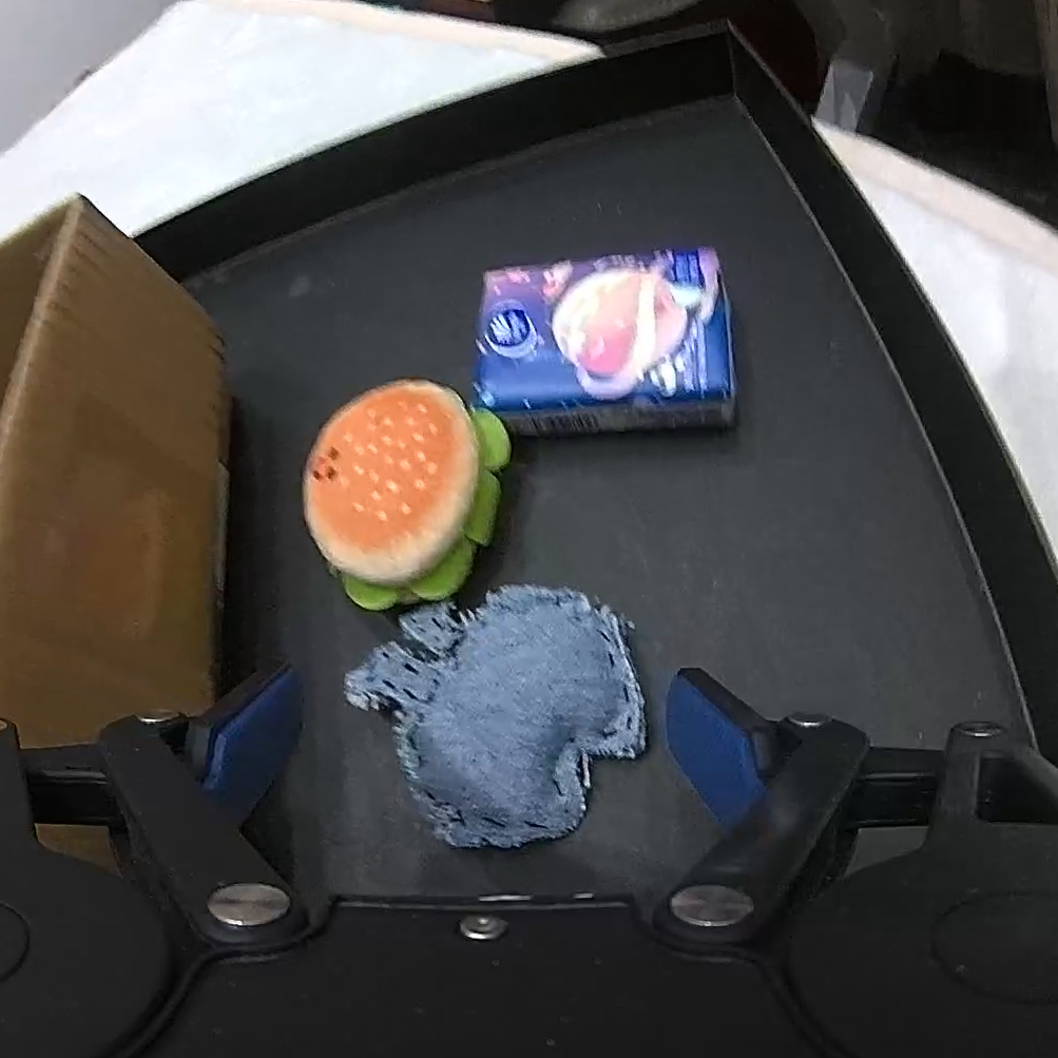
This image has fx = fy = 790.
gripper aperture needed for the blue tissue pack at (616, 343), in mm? 70 millimetres
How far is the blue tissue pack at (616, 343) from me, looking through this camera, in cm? 21 centimetres
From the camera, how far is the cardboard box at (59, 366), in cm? 17 centimetres
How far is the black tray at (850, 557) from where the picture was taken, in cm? 18 centimetres
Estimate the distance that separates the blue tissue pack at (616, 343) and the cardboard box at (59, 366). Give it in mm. 143 millimetres
